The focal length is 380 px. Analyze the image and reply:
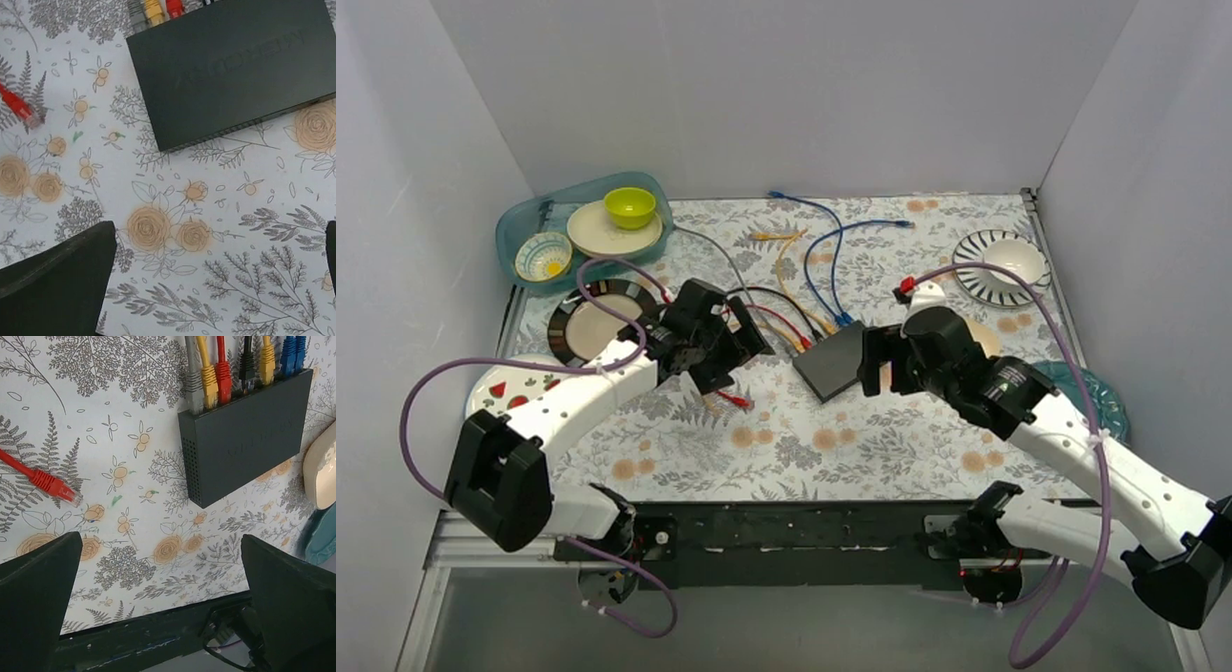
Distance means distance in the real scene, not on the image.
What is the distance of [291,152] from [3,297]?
0.853 feet

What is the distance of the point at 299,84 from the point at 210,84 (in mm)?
69

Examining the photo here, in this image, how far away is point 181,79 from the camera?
0.304 m

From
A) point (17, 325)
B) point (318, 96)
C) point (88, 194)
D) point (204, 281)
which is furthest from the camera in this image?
point (88, 194)

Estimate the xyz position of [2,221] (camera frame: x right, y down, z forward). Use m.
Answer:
(-0.158, 0.053, 0.386)

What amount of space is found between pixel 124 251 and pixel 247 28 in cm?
21.7

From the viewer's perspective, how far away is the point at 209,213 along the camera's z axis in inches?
12.62

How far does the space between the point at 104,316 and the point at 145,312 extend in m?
0.040

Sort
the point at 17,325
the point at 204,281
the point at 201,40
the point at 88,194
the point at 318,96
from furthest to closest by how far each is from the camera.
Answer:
the point at 88,194
the point at 204,281
the point at 201,40
the point at 318,96
the point at 17,325

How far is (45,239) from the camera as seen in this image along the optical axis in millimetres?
370

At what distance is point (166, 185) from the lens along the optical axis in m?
0.333

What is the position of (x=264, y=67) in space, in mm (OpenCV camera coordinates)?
(75, -77, 283)

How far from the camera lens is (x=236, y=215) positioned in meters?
0.313

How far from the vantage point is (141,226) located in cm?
34.0

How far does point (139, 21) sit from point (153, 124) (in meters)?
0.091

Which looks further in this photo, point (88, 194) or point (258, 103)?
point (88, 194)

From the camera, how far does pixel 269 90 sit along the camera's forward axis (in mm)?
282

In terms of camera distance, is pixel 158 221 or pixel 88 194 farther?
pixel 88 194

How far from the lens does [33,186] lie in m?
0.375

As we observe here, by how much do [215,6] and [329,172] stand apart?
0.525 ft

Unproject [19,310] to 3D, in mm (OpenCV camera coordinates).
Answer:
(-32, 31, 86)

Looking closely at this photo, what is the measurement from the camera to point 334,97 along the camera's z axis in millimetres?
285

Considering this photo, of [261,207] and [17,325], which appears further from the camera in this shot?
[261,207]
